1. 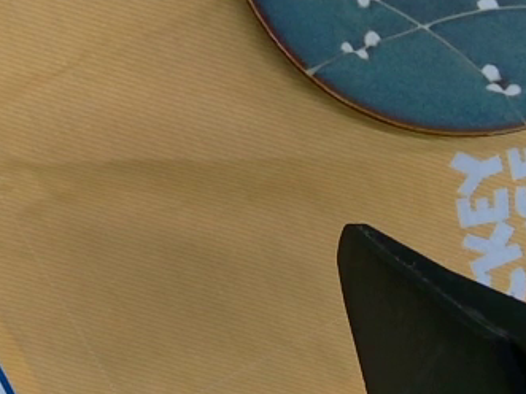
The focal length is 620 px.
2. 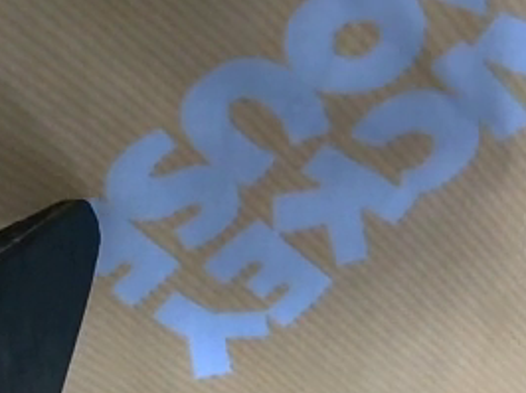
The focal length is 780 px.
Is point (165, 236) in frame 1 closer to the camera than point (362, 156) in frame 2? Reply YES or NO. NO
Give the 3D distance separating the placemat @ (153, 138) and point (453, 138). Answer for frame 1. 14.1 cm
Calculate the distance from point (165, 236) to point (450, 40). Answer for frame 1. 15.8 cm
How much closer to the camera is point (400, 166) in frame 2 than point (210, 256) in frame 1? 13.9 cm
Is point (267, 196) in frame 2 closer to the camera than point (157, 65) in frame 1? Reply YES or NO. YES
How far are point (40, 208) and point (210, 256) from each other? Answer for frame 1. 8.3 cm
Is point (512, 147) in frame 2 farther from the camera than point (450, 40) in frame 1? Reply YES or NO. NO
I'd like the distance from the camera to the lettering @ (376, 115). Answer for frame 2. 15.1 cm
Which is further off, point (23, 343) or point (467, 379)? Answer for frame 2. point (467, 379)
